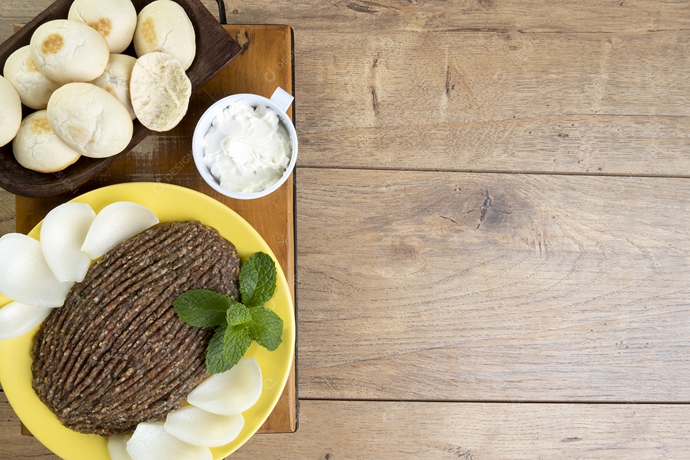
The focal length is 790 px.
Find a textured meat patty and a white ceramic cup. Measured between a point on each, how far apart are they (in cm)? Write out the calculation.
Textured meat patty: pixel (131, 331), depth ≈ 63.4 cm
White ceramic cup: pixel (252, 101), depth ≈ 66.9 cm
Offset in the image plane ≈ 21.3 cm
Depth offset = 66.9 - 63.4 = 3.5 cm
Straight-line distance = sqrt(offset in the image plane^2 + depth offset^2) = sqrt(21.3^2 + 3.5^2) = 21.6 cm
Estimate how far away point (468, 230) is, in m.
0.789
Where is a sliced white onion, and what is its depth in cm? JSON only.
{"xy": [203, 426], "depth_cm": 64.8}
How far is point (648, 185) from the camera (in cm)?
79.7
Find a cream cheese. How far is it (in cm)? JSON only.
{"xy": [247, 148], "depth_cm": 66.3}
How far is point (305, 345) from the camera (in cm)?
78.2
